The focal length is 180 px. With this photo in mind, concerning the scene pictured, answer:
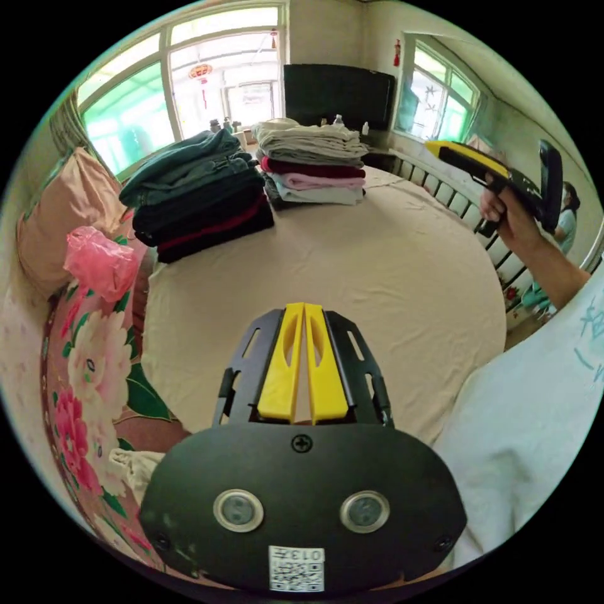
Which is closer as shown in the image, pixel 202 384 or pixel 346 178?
pixel 202 384

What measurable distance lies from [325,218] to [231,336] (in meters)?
0.43

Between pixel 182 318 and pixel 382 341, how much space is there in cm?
43.1

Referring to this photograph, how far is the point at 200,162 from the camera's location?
0.29 metres

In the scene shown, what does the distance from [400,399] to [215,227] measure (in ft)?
1.89

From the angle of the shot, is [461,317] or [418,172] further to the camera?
[418,172]

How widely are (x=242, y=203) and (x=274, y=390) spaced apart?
47.0 centimetres

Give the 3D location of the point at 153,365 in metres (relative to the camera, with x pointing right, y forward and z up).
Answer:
(-0.336, 0.291, -0.130)

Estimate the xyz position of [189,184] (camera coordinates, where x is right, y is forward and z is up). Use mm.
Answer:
(-262, 290, 277)

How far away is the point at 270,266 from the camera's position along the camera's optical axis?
408 mm

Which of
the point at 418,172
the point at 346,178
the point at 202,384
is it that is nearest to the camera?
the point at 202,384

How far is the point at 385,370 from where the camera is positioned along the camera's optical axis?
28.7 centimetres

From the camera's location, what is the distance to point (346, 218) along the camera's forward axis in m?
0.51

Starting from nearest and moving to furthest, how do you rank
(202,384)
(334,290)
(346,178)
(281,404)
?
(281,404), (202,384), (334,290), (346,178)

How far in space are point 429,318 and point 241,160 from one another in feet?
1.86

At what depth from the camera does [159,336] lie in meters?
0.32

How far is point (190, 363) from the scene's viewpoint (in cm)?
29.9

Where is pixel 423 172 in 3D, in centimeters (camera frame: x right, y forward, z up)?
(84.6, 86.8, 95.4)

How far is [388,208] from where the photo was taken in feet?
1.80

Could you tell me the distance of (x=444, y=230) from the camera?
506 millimetres

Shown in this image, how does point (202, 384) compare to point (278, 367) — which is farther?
point (202, 384)

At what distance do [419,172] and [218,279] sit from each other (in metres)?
1.47

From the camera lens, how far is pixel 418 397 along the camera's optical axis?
26.0cm
